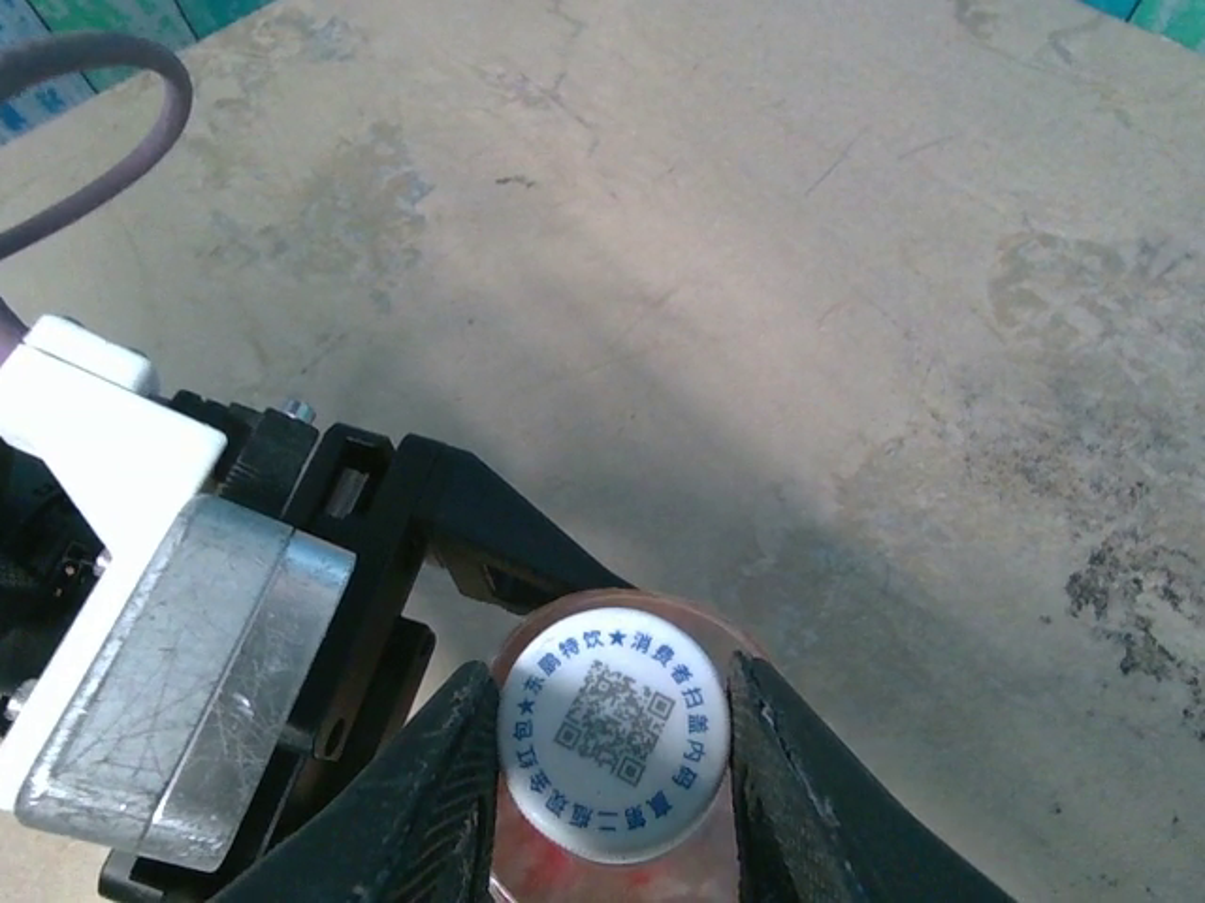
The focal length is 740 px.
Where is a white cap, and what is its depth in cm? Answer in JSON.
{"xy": [612, 715], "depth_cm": 9.1}
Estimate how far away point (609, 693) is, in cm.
9.3
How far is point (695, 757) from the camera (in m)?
0.09
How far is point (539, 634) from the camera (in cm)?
10.3
